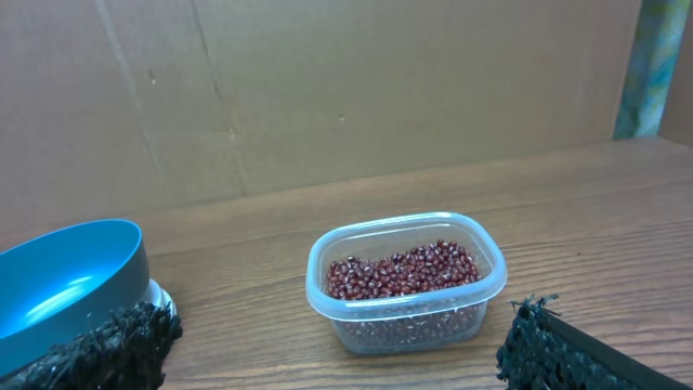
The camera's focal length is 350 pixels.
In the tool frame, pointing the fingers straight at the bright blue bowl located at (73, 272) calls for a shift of 29.3 cm left and 16.2 cm down.
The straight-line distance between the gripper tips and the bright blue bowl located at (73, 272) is 40.7 cm.
